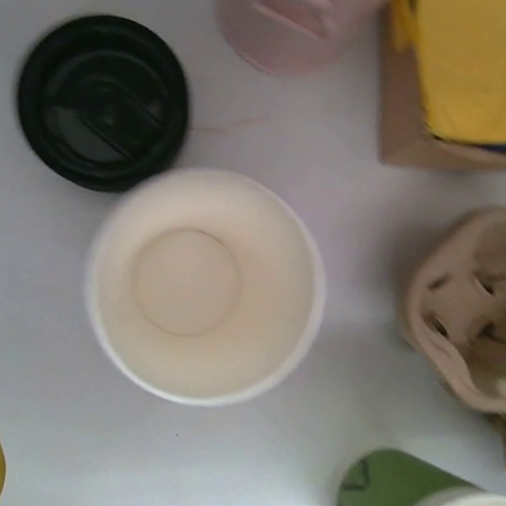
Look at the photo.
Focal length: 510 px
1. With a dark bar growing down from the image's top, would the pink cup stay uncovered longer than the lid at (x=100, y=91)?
no
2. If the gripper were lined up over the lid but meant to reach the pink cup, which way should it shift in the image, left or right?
right
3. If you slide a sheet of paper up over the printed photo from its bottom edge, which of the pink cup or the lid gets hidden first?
the lid
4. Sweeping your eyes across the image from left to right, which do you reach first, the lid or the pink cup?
the lid
